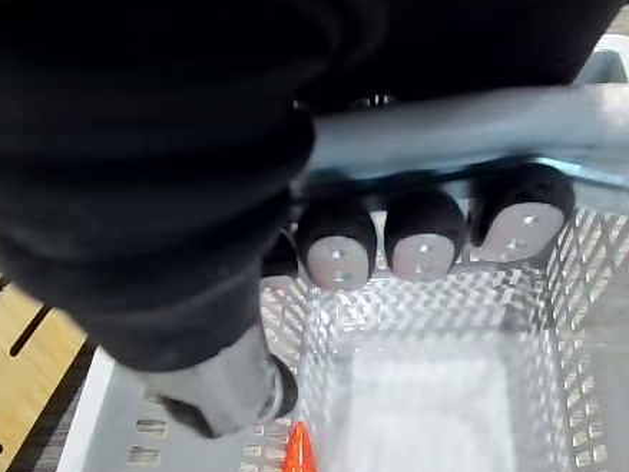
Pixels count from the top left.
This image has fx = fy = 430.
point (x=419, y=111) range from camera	76 mm
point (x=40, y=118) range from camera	46 mm
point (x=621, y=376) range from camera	187 mm
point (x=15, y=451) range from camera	704 mm
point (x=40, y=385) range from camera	774 mm
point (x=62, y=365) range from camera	827 mm
